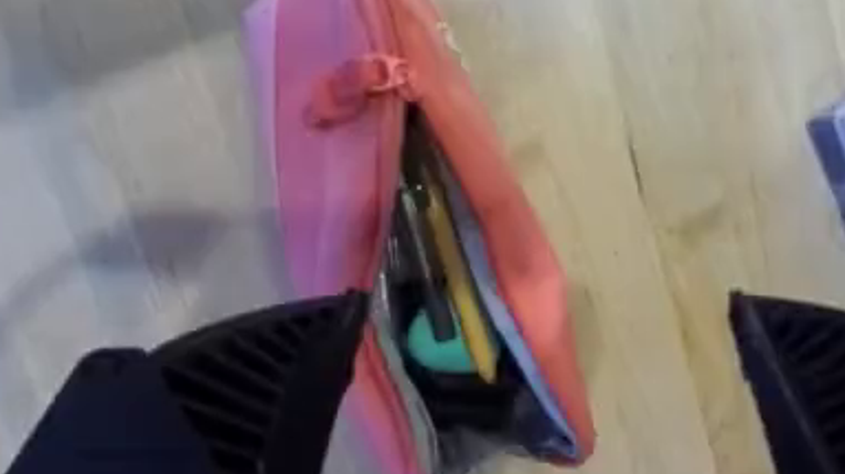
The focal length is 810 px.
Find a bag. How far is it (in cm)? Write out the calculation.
Pixel: (411, 228)
Edges: (291, 275), (510, 171)
Apparent size = √((510 - 291)² + (275 - 171)²) = 242 px
Actual size ≈ 9.9 cm
Depth = focal length · actual size / apparent size = 810 · 9.9 / 242 = 33.1 cm
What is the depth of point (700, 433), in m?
0.438
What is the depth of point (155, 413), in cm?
13.3
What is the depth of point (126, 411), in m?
0.133
